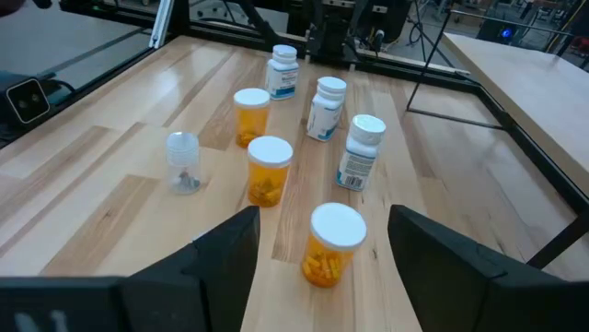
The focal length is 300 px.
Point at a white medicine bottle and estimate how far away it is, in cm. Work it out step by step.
Location: (281, 67)
Opposite edges: (278, 98), (285, 45)
Size in the image = √((285 - 278)² + (98 - 45)²) = 53 px
Physical size ≈ 8.7 cm
Depth = focal length · physical size / size in the image = 300 · 8.7 / 53 = 49.2 cm
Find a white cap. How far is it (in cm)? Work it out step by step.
Location: (338, 225)
Opposite edges: (311, 226), (365, 226)
Size in the image = 365 - 311 = 54 px
Physical size ≈ 4.5 cm
Depth = focal length · physical size / size in the image = 300 · 4.5 / 54 = 25.0 cm
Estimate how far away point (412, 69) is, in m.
0.739
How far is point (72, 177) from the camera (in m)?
0.316
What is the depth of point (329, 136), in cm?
45.1
